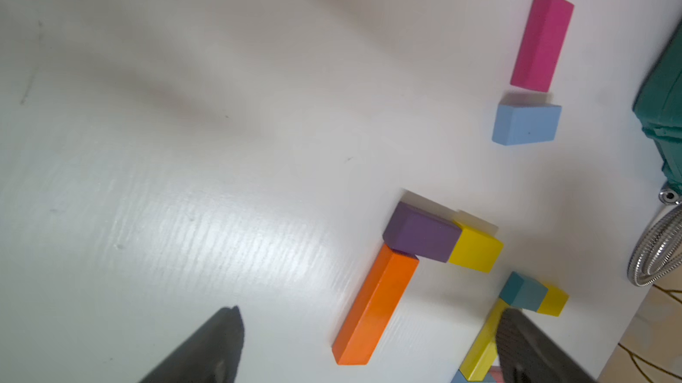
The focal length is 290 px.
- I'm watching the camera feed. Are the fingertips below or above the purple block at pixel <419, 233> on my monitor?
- below
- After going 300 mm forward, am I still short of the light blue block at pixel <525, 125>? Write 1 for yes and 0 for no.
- 0
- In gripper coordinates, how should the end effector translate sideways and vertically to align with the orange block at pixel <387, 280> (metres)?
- 0.012 m to the right and 0.078 m down
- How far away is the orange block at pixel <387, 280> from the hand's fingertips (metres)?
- 0.118 m
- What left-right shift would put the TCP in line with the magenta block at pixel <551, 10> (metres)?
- 0.126 m to the right
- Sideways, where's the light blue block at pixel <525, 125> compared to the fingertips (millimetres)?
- 121 mm to the right
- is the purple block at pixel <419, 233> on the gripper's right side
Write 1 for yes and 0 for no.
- 1
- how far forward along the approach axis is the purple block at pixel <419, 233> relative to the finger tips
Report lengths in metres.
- 0.101 m
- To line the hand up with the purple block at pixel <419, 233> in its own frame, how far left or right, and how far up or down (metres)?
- 0.035 m to the right and 0.050 m down
